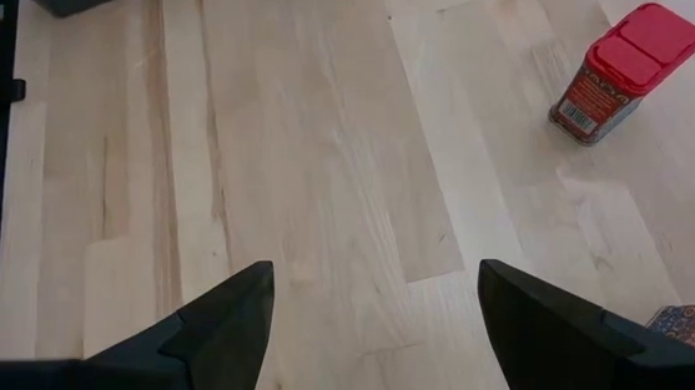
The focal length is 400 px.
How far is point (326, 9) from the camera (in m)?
0.413
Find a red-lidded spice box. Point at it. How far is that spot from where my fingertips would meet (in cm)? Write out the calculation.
Where the fingertips would meet: pixel (374, 273), depth ≈ 10.9 cm
Red-lidded spice box: pixel (653, 41), depth ≈ 26.2 cm
Forward = object depth - fingertip depth = 26.2 - 10.9 = 15.3 cm
Right of the fingertips ≈ 19.9 cm
Down from the fingertips ≈ -12.6 cm
Distance = √(forward² + right² + down²) = √(15.3² + 19.9² + (-12.6)²) = 28.1 cm
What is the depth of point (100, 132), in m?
0.409
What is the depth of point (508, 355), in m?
0.090
